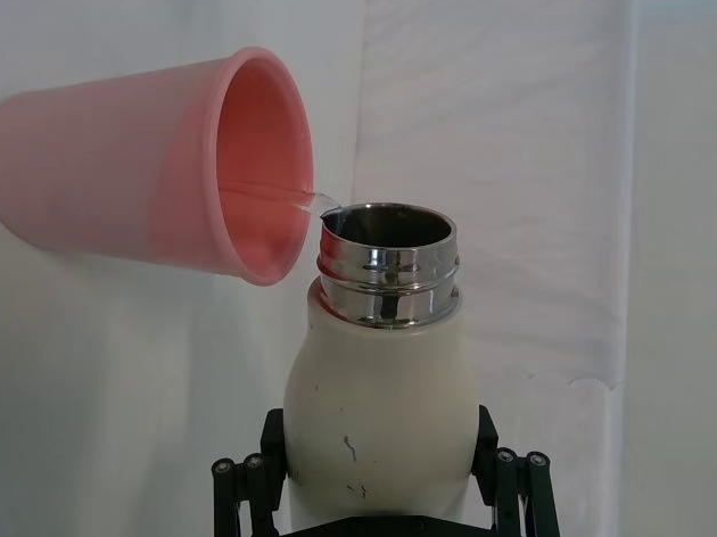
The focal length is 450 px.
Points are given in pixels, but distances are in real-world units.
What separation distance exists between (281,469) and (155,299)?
10.1cm

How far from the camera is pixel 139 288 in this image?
0.633 feet

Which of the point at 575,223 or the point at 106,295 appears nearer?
the point at 106,295

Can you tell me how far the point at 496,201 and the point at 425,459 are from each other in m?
0.391

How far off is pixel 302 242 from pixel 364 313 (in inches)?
1.93

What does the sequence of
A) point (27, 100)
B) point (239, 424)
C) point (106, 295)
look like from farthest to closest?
point (239, 424)
point (106, 295)
point (27, 100)

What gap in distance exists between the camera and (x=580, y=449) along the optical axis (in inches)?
17.20

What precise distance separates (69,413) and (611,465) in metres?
0.472

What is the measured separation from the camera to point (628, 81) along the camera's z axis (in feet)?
1.503

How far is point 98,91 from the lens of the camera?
0.121 meters

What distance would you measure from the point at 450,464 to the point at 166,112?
0.127m

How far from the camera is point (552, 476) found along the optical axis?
0.441m

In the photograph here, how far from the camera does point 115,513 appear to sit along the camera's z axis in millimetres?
182

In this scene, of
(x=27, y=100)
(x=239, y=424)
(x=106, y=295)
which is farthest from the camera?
(x=239, y=424)

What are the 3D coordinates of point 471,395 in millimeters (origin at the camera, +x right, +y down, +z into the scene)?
(36, 40, 142)

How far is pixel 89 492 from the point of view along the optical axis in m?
0.169

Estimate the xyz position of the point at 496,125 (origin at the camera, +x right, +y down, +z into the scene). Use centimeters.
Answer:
(14.9, -15.4, 48.4)

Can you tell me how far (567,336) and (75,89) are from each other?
0.450 metres

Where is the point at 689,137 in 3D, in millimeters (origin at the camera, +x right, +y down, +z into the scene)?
(382, -152, 515)

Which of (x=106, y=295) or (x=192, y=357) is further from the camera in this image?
(x=192, y=357)

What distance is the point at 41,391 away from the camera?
5.86 inches

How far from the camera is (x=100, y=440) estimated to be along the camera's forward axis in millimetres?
174

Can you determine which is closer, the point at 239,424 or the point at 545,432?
the point at 239,424
